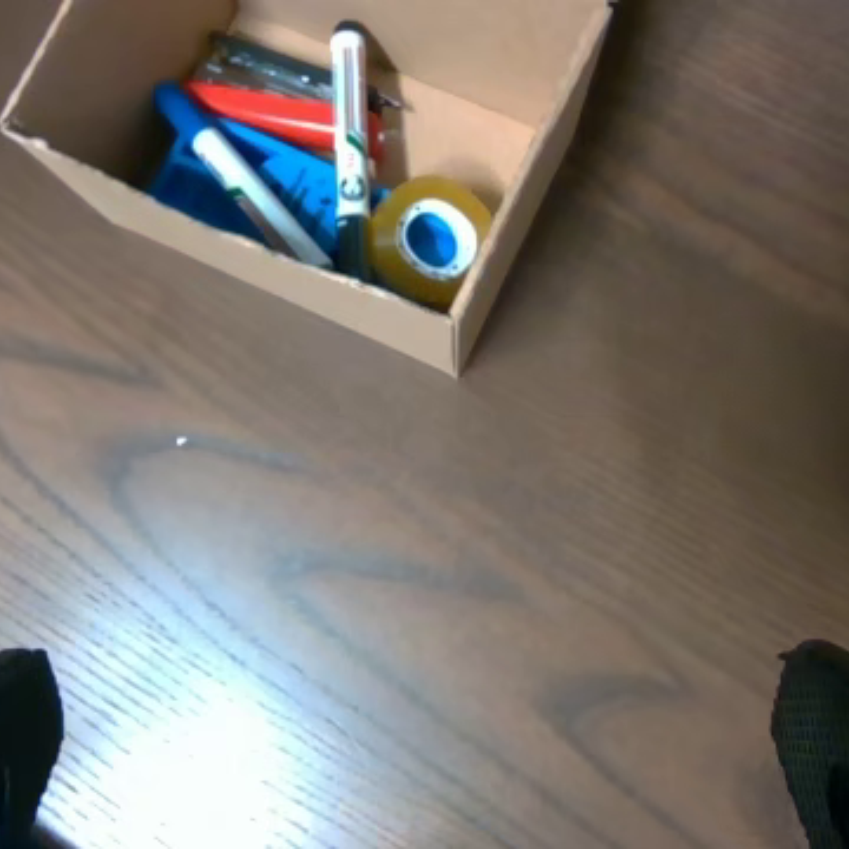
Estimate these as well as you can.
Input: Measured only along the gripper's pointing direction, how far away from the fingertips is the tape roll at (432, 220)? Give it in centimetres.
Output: 27.0 centimetres or so.
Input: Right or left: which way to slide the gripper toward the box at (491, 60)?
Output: Going by the photo, right.
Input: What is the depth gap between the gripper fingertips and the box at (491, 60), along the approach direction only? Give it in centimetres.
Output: It's 30.4 centimetres.
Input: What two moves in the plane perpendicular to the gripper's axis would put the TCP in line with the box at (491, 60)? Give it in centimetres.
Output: Move the gripper 3.5 centimetres to the right and 7.6 centimetres up.
